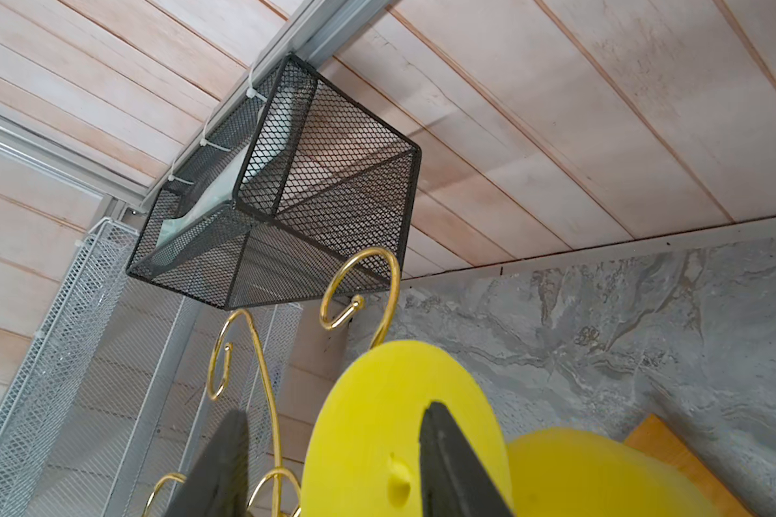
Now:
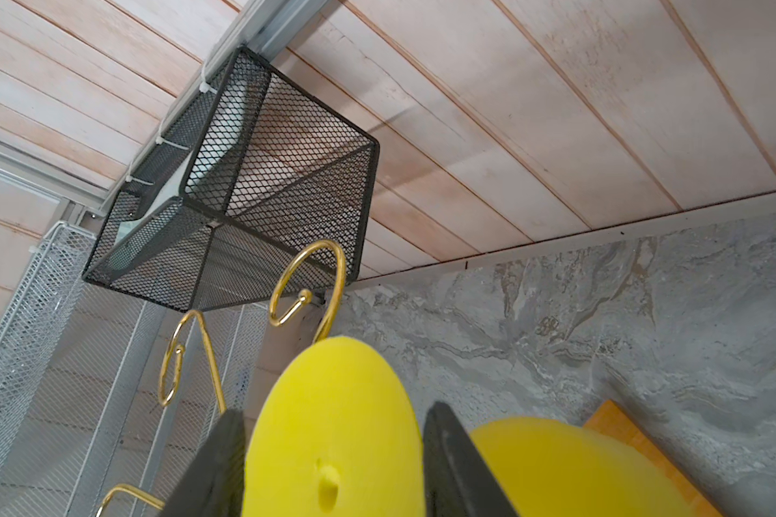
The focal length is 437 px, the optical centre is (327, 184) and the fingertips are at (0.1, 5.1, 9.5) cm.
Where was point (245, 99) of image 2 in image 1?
[293, 106]
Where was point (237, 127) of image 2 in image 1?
[285, 133]
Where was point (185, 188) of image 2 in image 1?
[238, 192]
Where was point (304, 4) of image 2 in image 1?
[354, 15]
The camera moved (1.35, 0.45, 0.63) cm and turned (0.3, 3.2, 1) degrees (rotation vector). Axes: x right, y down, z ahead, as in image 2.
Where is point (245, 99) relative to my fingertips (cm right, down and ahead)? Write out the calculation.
In image 1: (293, 106)
Lens distortion: small
Corrected for the turn = (293, 106) rotated by (-0.3, -3.2, -1) degrees = (267, 109)
Parallax in x = 267 - 245 = 22 px
Pixels from centre = 267 - 327 = -60 px
Depth = (focal length × move right - pixels from centre × move ahead) / parallax = (437 × 1.35 - (-60) × 0.63) / 22 = (589.95 - (-37.8)) / 22 = 627.75 / 22 = 28.5 cm
Right of the camera ≈ -5.4 cm
Down from the camera ≈ -5.2 cm
Offset = (right, down, depth) - fingertips = (-5.4, -5.2, 28.5) - (0.1, 5.1, 9.5) = (-5.5, -10.3, 19.0) cm
Between the fingers? no
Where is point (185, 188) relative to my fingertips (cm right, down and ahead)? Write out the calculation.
In image 1: (238, 192)
Lens distortion: small
Corrected for the turn = (238, 192) rotated by (-0.3, -3.2, -1) degrees = (212, 196)
Parallax in x = 212 - 185 = 27 px
Pixels from centre = 212 - 327 = -115 px
Depth = (focal length × move right - pixels from centre × move ahead) / parallax = (437 × 1.35 - (-115) × 0.63) / 27 = (589.95 - (-72.45)) / 27 = 662.4 / 27 = 24.5 cm
Right of the camera = (x - centre x) × depth / focal length = (185 - 327) × 24.5 / 437 = -8.0 cm
Down from the camera = (y - centre y) × depth / focal length = (188 - 184) × 24.5 / 437 = 0.2 cm
Offset = (right, down, depth) - fingertips = (-8.0, 0.2, 24.5) - (0.1, 5.1, 9.5) = (-8.1, -4.9, 15.0) cm
Between the fingers? no
